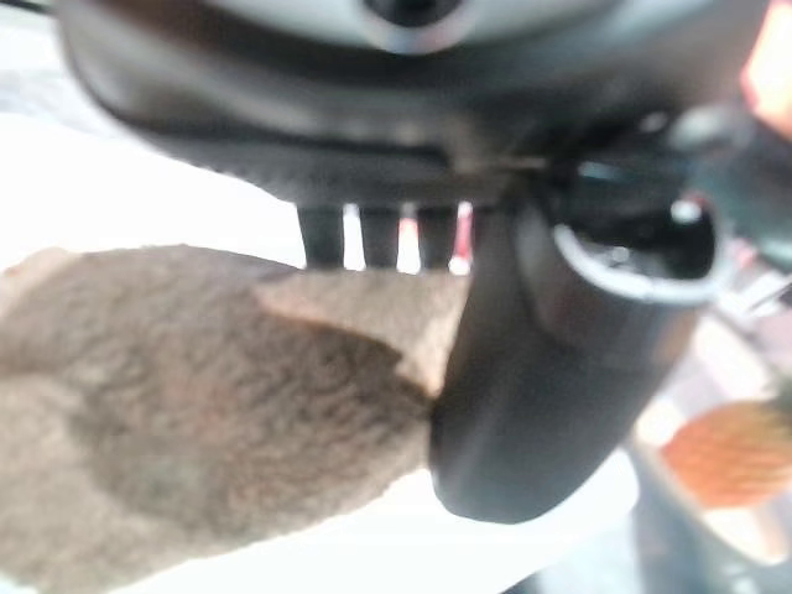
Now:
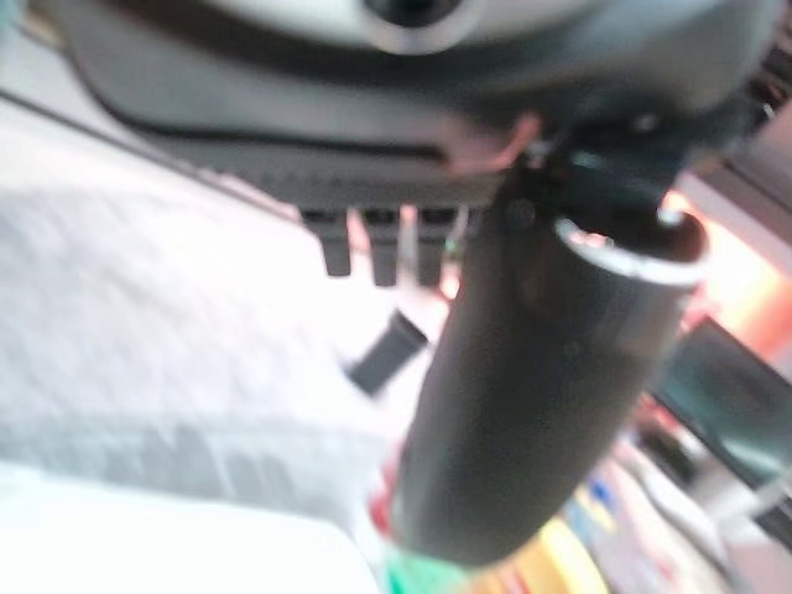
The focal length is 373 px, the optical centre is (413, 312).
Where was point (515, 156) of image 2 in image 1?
on the gripper
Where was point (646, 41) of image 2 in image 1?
on the gripper
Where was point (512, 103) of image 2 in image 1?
on the gripper
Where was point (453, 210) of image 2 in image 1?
on the gripper
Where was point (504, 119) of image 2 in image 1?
on the gripper
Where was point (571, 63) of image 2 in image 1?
on the gripper
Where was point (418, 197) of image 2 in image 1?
on the gripper
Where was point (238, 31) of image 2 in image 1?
on the gripper
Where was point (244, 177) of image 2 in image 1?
on the gripper
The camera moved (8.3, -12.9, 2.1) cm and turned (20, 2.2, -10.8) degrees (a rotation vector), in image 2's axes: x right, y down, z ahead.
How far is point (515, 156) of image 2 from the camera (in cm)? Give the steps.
Same point in image 1: it moves with the camera, so can't triangulate
Estimated depth ≈ 6.2 cm
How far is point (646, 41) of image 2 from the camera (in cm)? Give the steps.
Same point in image 1: it moves with the camera, so can't triangulate
Estimated depth ≈ 4.4 cm
